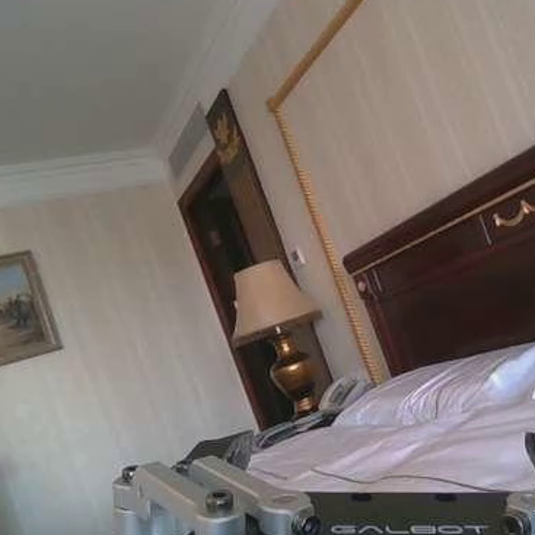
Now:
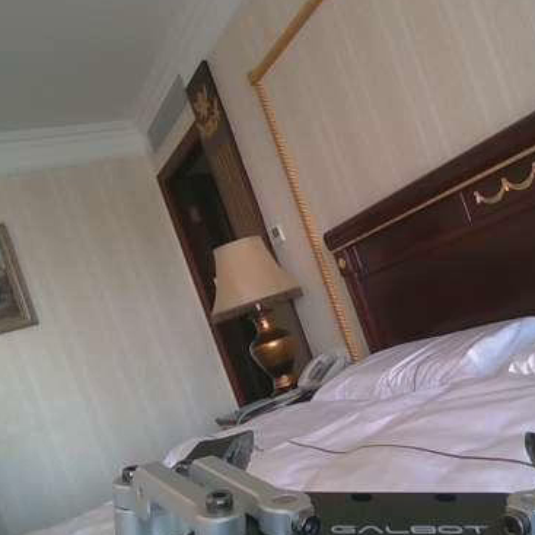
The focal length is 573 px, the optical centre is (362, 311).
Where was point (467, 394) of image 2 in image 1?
[491, 422]
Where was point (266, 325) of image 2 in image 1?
[286, 349]
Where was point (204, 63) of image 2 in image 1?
[224, 91]
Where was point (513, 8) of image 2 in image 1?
[529, 33]
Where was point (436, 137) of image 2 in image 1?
[454, 161]
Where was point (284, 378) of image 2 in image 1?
[305, 401]
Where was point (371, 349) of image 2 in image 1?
[392, 372]
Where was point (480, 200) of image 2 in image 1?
[499, 223]
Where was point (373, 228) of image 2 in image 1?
[393, 251]
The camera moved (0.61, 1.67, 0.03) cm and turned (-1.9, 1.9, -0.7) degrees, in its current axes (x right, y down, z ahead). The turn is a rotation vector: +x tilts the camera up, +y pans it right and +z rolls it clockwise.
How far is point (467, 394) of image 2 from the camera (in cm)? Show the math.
Match in image 1: (491, 422)
Lens distortion: small
With the camera's turn undone = (491, 422) rotated by (1.9, -1.9, 0.7) degrees = (469, 403)
Disparity in y = 403 − 394 = 9 px, too small to triangulate
Estimated depth ≈ 96.3 cm
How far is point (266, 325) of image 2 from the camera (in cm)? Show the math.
Match in image 1: (286, 349)
Lens distortion: small
With the camera's turn undone = (286, 349) rotated by (1.9, -1.9, 0.7) degrees = (266, 329)
Disparity in y = 329 − 325 = 4 px, too small to triangulate
Estimated depth ≈ 263.4 cm
